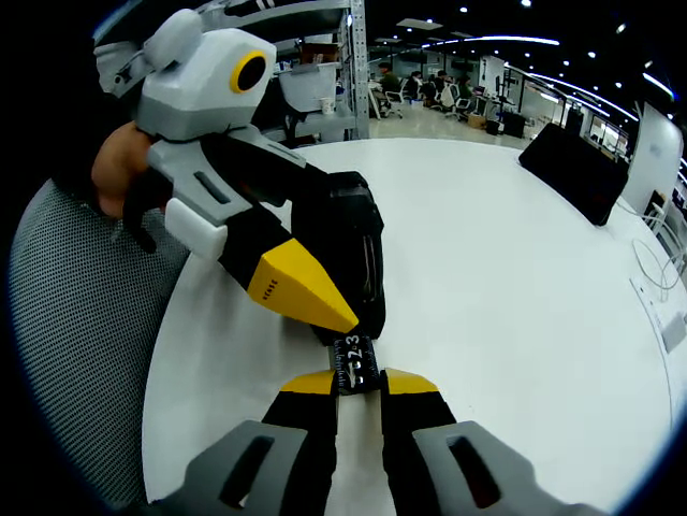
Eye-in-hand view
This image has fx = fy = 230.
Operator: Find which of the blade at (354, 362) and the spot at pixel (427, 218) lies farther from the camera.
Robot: The spot at pixel (427, 218)
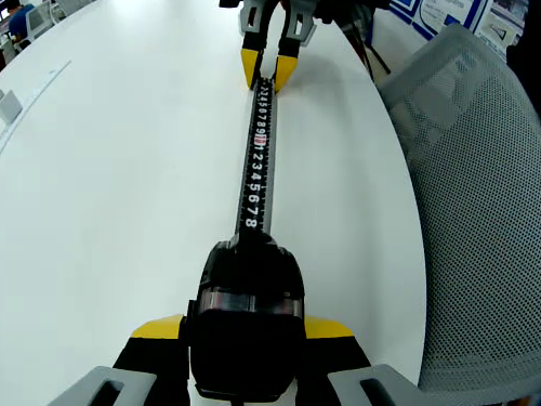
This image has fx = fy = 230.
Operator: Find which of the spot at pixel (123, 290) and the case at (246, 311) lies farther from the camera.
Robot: The spot at pixel (123, 290)
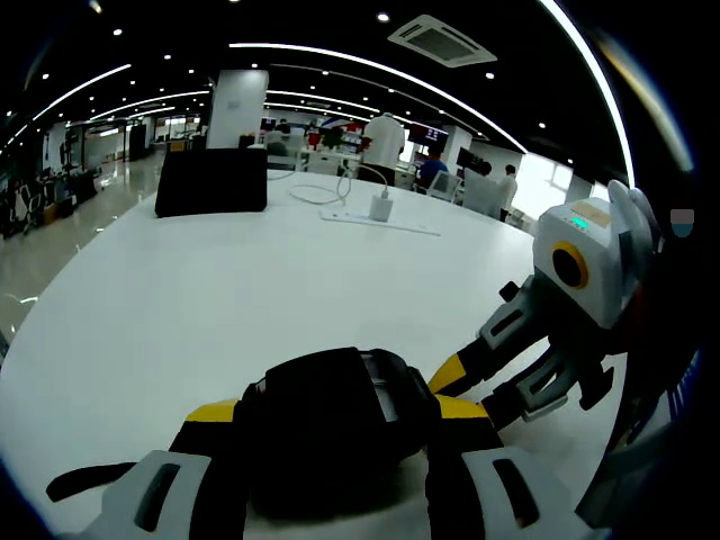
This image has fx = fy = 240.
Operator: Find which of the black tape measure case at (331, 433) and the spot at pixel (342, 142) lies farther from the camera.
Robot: The spot at pixel (342, 142)
